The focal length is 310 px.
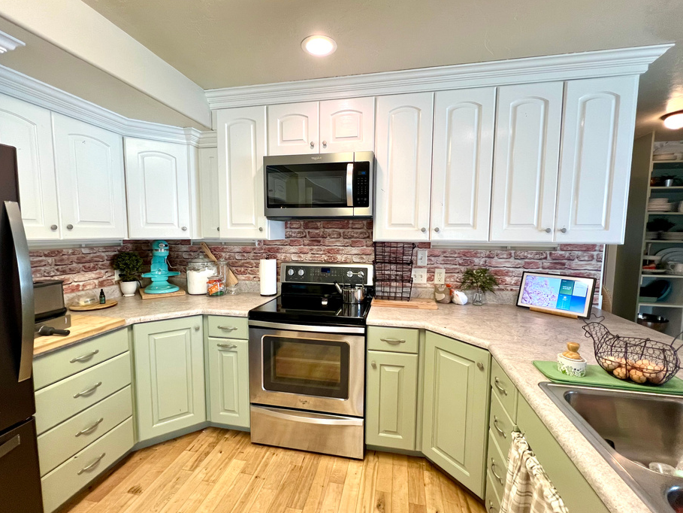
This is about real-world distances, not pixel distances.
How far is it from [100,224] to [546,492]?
2595mm

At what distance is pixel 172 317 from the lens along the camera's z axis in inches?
77.6

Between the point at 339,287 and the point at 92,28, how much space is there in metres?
1.91

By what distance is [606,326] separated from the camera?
1.72 m

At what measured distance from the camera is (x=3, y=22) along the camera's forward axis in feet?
3.79

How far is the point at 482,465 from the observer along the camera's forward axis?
5.06 ft

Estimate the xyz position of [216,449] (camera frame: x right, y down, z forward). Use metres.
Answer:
(-0.81, 1.26, 2.01)

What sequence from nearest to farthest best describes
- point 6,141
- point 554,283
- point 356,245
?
point 6,141, point 554,283, point 356,245

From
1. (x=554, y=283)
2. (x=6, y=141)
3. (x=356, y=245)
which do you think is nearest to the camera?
(x=6, y=141)

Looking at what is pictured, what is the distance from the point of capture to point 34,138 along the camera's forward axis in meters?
1.65

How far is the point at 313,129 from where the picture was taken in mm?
2148

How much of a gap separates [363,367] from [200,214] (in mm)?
1707

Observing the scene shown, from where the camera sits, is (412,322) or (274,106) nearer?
(412,322)

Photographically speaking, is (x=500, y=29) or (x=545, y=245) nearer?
(x=500, y=29)

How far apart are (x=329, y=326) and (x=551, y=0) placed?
6.11 ft

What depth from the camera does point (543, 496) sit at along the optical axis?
0.87 m

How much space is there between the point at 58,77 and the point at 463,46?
6.84 ft

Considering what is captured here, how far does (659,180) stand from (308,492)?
3.99 m

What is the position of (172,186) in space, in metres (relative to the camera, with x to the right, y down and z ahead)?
(-1.28, -0.53, 2.36)

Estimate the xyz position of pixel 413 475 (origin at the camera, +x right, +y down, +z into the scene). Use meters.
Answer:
(0.42, 1.28, 1.80)

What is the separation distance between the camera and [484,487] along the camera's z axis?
5.04 ft

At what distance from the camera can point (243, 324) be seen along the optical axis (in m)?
2.02

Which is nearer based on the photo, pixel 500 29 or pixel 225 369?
pixel 500 29
